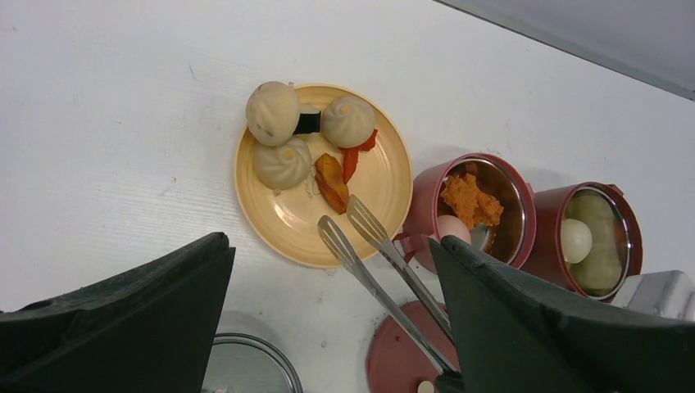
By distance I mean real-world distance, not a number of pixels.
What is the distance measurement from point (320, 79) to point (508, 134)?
28.7cm

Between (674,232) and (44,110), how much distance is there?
917 millimetres

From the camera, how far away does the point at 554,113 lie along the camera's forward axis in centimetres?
55.3

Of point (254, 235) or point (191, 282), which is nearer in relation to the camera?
point (191, 282)

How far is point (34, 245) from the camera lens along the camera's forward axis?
301 mm

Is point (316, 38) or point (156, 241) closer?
point (156, 241)

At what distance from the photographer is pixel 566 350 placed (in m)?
0.062

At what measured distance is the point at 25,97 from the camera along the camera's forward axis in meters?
0.313

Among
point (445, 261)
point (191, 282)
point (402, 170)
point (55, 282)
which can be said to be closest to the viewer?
point (191, 282)

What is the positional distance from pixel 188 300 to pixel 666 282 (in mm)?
205

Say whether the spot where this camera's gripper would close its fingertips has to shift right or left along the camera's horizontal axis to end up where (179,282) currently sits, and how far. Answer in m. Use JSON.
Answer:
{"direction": "left", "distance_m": 0.044}

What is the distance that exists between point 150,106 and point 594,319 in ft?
1.277

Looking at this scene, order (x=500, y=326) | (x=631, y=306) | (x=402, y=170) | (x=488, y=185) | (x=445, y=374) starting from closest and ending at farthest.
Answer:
(x=500, y=326)
(x=631, y=306)
(x=445, y=374)
(x=402, y=170)
(x=488, y=185)

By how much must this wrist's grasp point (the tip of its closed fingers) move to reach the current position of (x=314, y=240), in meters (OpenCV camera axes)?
(-0.029, 0.026, 0.235)

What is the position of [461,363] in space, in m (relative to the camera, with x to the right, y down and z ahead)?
(0.040, 0.055, 0.120)

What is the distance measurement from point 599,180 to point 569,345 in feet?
2.079

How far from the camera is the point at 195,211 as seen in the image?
0.350 meters

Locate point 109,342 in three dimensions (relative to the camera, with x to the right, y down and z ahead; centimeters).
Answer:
(-5.0, 3.0, 7.4)

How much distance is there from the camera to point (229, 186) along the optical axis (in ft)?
1.199

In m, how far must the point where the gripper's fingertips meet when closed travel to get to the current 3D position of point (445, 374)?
0.192

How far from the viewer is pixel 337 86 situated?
0.392m

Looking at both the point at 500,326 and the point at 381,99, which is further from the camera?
the point at 381,99

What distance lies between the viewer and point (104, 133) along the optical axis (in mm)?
331

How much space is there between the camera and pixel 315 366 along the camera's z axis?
37.3 centimetres

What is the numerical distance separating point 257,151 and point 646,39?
26.07 inches

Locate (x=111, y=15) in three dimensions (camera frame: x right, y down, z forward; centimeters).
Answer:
(-23.2, -18.3, 34.6)

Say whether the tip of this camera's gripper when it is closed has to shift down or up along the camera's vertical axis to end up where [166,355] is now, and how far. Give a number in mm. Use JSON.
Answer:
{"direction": "down", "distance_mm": 26}
